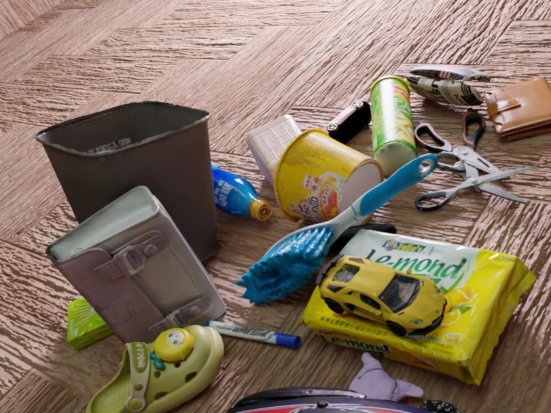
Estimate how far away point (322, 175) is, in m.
0.815
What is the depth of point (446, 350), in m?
0.668
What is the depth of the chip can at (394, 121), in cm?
98.3
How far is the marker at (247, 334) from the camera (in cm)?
77.8
